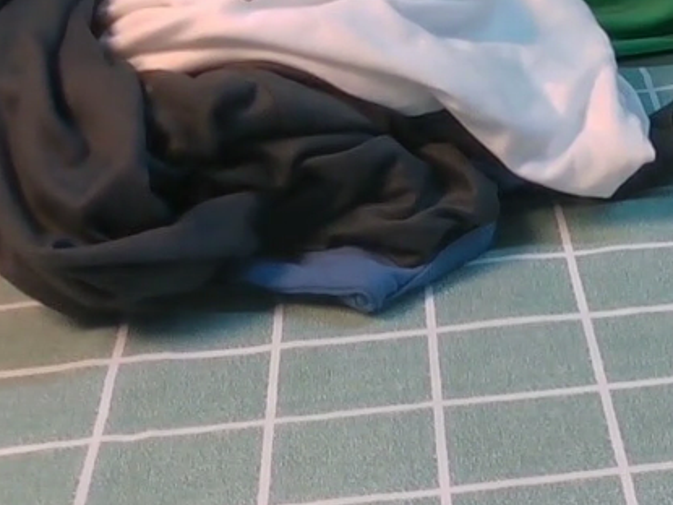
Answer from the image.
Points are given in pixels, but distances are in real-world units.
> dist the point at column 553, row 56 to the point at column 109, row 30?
148 millimetres
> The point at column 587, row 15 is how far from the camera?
537 millimetres
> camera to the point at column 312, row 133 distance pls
466 millimetres
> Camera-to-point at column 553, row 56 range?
511 millimetres
